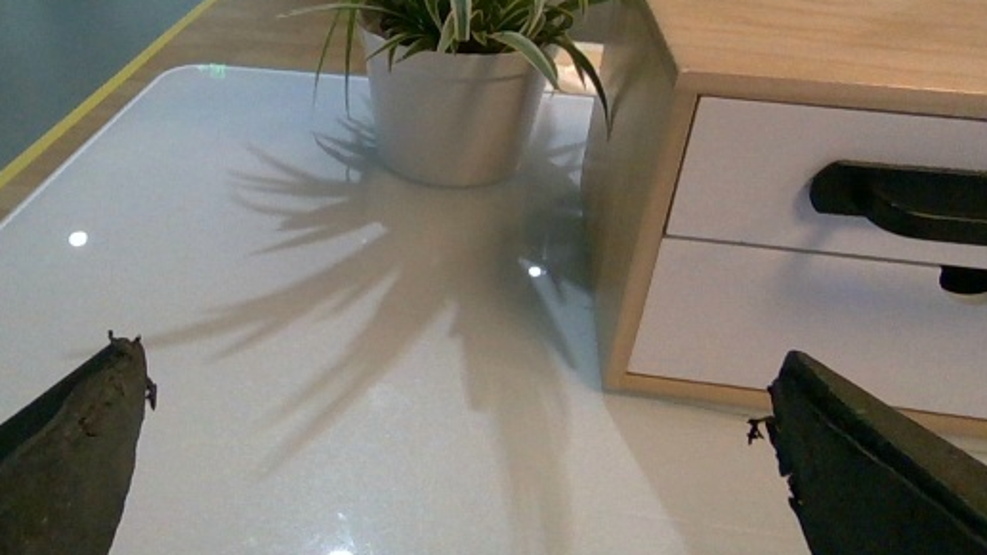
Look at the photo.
Along the gripper's pointing direction, the drawer at (747, 170) lies ahead of the fingertips by 25.3 centimetres.
The lateral correction needed for the drawer at (747, 170) is to the right.
